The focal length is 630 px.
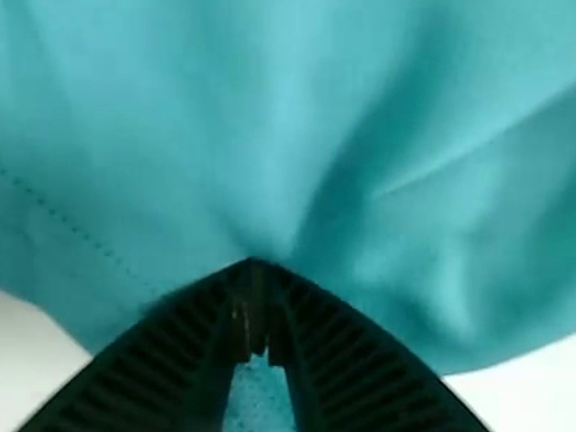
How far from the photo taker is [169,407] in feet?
0.298

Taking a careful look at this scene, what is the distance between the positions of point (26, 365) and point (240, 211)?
0.046 meters

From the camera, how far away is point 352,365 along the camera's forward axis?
0.099 metres

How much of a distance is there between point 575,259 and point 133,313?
8.4 cm

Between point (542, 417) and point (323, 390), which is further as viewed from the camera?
point (542, 417)

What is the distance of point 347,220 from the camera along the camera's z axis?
122 mm

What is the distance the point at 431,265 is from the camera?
0.402 ft

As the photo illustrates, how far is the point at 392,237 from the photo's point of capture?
0.399ft

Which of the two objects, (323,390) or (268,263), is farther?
(268,263)

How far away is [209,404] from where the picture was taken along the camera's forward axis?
0.330ft

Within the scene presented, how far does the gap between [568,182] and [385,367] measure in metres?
0.051

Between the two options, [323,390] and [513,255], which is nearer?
[323,390]

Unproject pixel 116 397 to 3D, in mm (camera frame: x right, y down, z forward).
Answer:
(-24, 26, 92)

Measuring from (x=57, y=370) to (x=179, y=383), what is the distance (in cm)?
3.2

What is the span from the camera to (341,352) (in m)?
0.101

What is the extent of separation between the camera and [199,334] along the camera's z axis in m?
0.106

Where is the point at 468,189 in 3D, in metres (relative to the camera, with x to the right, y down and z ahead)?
(0.033, -0.005, 0.117)

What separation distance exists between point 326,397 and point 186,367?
0.072 ft

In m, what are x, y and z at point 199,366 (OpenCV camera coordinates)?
(-0.014, 0.023, 0.098)

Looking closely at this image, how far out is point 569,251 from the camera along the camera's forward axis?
0.120 meters

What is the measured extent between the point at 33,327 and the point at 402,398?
0.202ft
